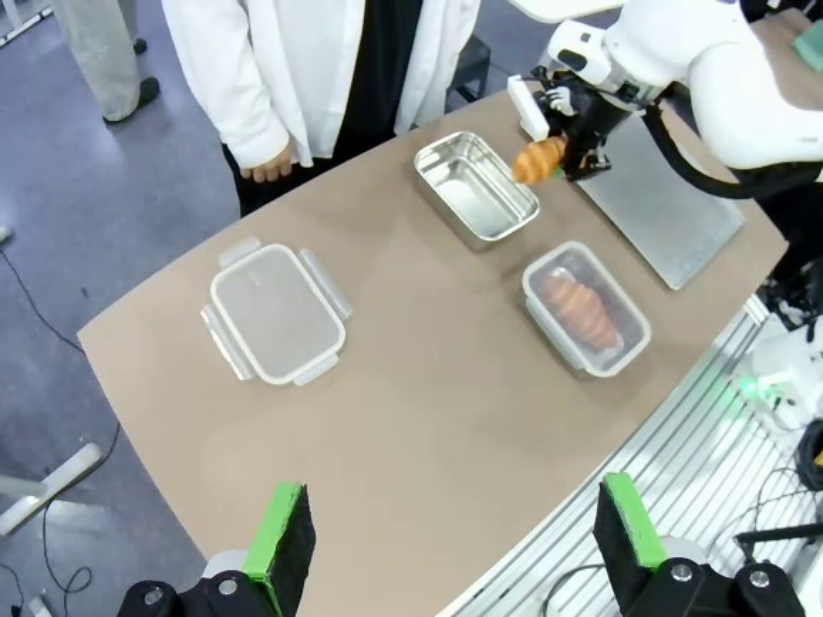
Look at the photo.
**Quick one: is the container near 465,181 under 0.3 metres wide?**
Yep

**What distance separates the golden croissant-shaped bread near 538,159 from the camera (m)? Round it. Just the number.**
0.62

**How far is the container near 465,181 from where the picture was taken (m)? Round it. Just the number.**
0.80

